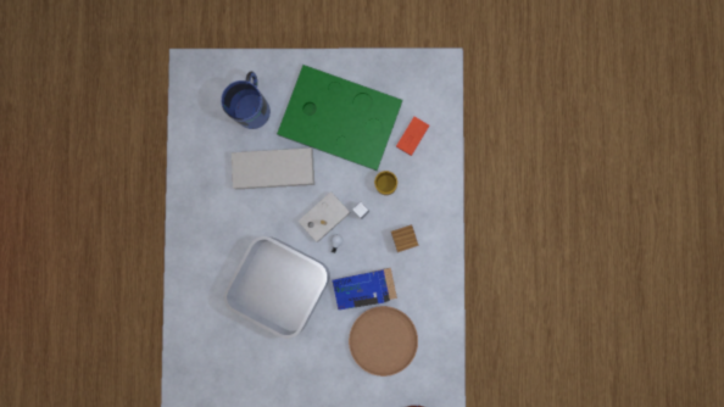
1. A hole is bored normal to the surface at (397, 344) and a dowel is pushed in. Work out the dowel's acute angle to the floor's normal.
0°
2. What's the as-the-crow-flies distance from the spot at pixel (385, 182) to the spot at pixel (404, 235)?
12.3 centimetres
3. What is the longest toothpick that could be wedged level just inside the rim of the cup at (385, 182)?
4.0 centimetres
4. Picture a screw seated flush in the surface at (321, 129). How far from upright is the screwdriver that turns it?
2°
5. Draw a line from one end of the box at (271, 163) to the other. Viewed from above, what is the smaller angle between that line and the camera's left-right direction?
3°
